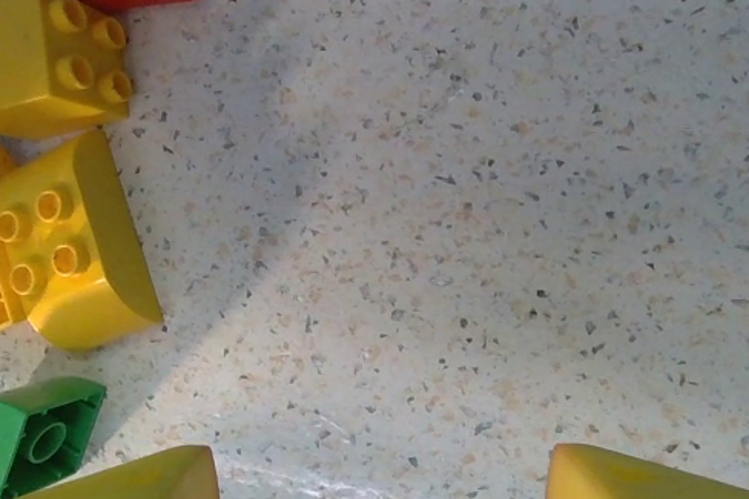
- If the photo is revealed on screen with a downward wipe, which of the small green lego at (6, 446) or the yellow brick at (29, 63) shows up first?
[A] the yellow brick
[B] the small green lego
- A
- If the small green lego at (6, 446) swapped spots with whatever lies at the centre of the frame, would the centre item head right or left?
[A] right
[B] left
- B
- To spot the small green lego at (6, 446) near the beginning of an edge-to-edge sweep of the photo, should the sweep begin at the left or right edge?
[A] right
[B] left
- B
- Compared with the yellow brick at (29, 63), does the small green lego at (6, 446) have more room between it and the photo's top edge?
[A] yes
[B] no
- A
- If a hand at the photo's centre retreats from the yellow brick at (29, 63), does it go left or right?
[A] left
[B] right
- B
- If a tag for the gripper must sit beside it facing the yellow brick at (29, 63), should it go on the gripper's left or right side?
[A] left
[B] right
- A
